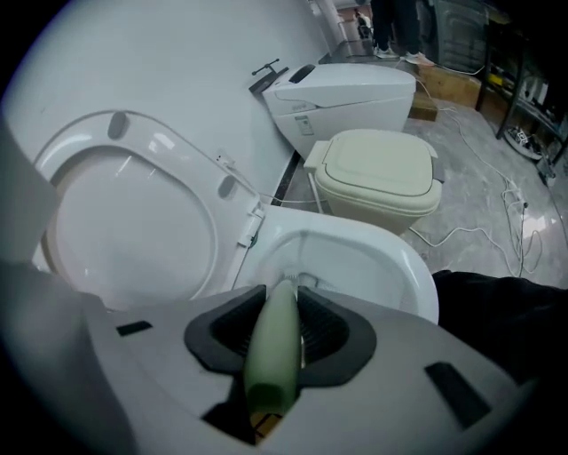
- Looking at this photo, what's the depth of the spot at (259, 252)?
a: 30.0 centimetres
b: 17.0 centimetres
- a
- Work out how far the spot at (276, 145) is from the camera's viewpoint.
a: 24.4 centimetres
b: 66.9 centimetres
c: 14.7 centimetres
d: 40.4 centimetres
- b
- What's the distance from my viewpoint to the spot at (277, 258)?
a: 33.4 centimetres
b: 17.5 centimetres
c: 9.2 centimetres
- a
